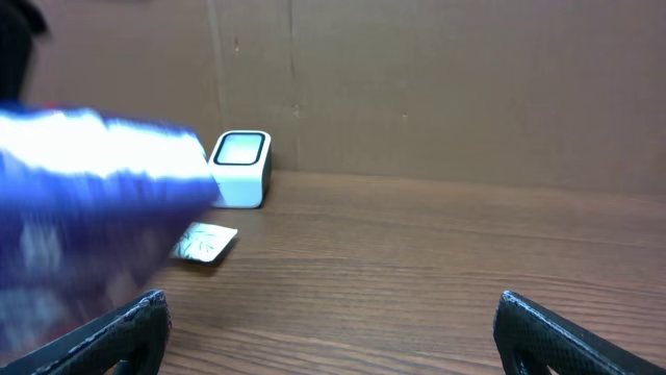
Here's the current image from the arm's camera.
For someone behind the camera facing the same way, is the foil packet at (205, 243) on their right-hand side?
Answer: No.
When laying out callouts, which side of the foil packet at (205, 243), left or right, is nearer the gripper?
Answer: Right.
